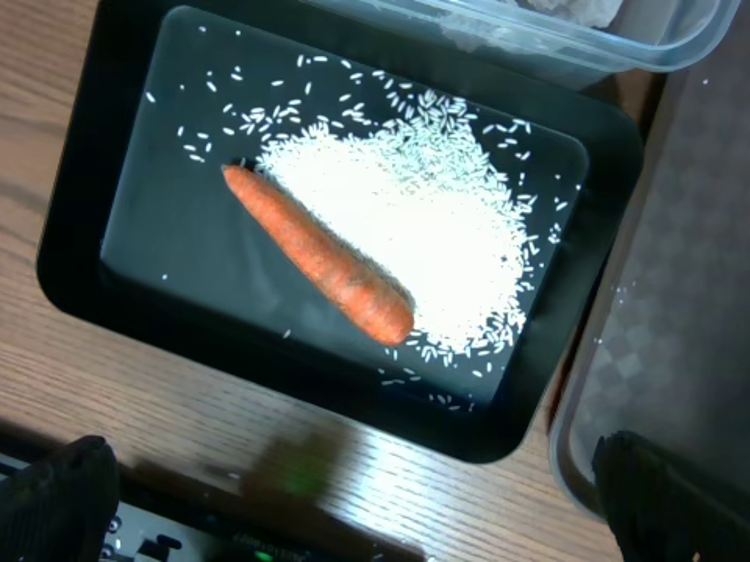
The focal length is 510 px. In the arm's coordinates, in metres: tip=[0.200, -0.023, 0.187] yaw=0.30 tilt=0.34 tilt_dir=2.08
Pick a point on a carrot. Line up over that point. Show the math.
Carrot: at (371, 303)
Going straight down, the gripper lands at: (374, 305)
Offset right in the image ~ -0.002 m
Offset up in the image ~ 0.002 m
Image right, in the arm's axes = (cos(yaw), sin(yaw)) = (cos(0.30), sin(0.30)) = (0.955, 0.296)
Image up, in the arm's axes = (-sin(yaw), cos(yaw)) = (-0.296, 0.955)
Move = offset right * image right + offset up * image up = -0.002 * (0.955, 0.296) + 0.002 * (-0.296, 0.955) = (-0.003, 0.001) m
Goal = tip + move = (0.200, -0.023) + (-0.003, 0.001) = (0.197, -0.022) m
Distance to move = sqrt((-0.003)**2 + 0.001**2) = 0.003 m
Already lined up (within 0.02 m)? 0.003 < 0.02, so yes
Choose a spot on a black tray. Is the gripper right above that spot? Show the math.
Black tray: at (103, 259)
Going straight down, the gripper lands at: (374, 305)
Offset right in the image ~ -0.164 m
Offset up in the image ~ 0.019 m
Image right, in the arm's axes = (cos(yaw), sin(yaw)) = (cos(0.30), sin(0.30)) = (0.955, 0.296)
Image up, in the arm's axes = (-sin(yaw), cos(yaw)) = (-0.296, 0.955)
Move = offset right * image right + offset up * image up = -0.164 * (0.955, 0.296) + 0.019 * (-0.296, 0.955) = (-0.162, -0.030) m
Goal = tip + move = (0.200, -0.023) + (-0.162, -0.030) = (0.038, -0.053) m
Distance to move = sqrt((-0.162)**2 + (-0.030)**2) = 0.165 m
Lined up (within 0.02 m)? 0.165 >= 0.02, so no
